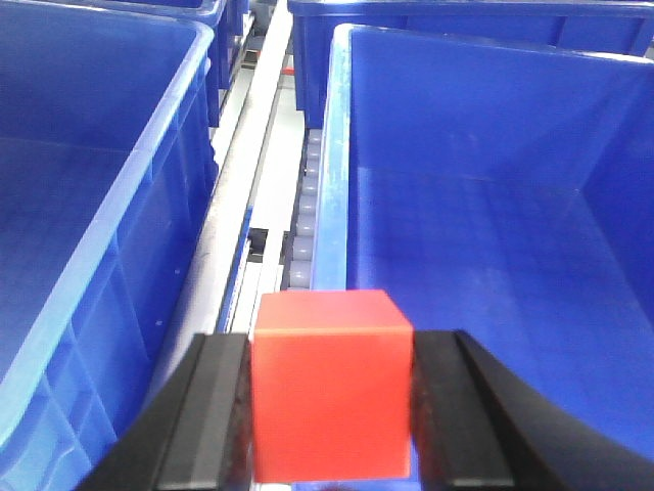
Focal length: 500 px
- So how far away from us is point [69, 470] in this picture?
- 11.0 inches
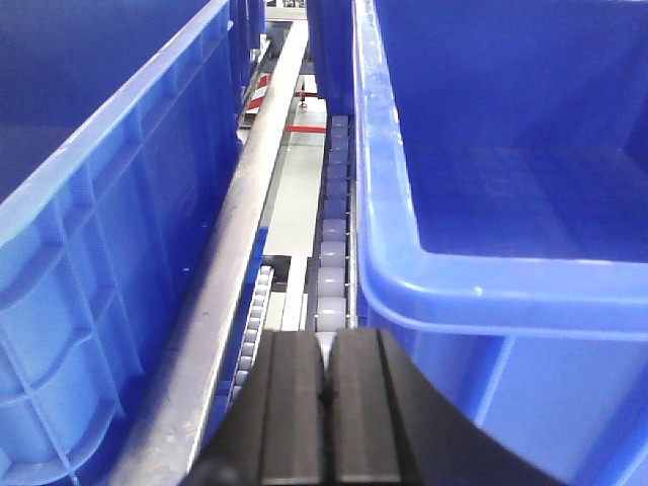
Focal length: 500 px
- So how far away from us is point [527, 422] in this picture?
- 6.9 inches
